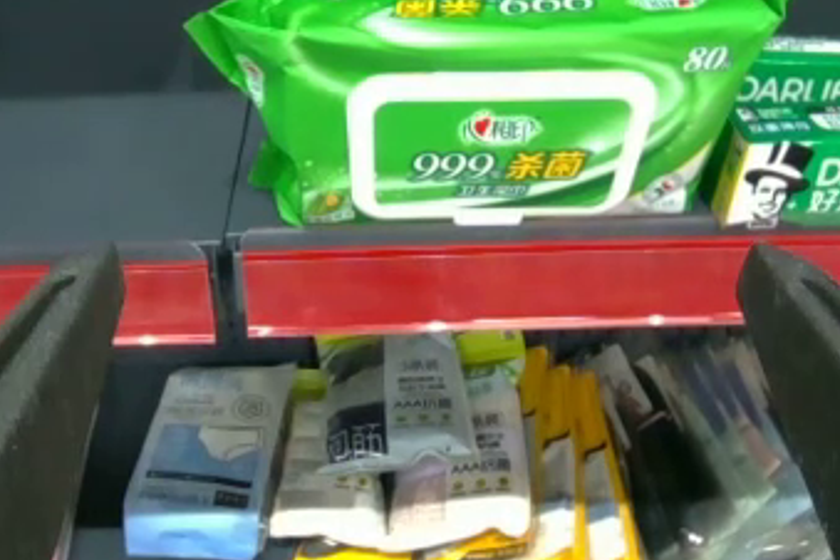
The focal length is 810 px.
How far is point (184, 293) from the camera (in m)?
0.379
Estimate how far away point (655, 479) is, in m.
0.785
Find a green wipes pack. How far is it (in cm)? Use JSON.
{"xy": [484, 90], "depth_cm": 31.5}
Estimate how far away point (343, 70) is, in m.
0.308
